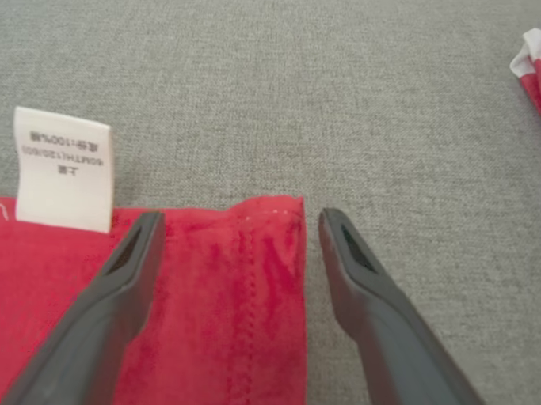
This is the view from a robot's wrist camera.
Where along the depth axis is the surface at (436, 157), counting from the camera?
4.9 inches.
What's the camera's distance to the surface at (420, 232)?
4.3 inches.
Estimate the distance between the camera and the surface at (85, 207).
4.4 inches.
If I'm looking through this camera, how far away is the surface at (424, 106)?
5.4 inches.
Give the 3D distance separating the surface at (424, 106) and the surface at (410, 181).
1.4 inches.
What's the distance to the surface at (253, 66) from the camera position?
5.8 inches.
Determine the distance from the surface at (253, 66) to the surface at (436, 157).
2.9 inches.
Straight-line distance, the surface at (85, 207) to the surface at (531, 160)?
5.4 inches.
